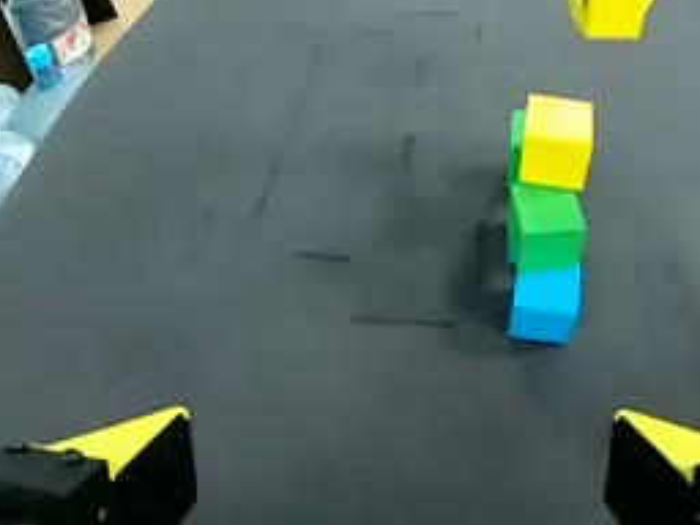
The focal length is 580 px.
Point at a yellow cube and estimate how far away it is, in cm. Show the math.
Location: (556, 121)
Opposite edges: (552, 187), (562, 100)
Size in the image = sqrt((562 - 552)^2 + (187 - 100)^2) = 88 px
Real size: about 4.0 cm
Depth = focal length * real size / size in the image = 580 * 4.0 / 88 = 26.4 cm
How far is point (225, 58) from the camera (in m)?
0.46
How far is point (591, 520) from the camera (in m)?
0.21
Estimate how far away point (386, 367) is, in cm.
27.0
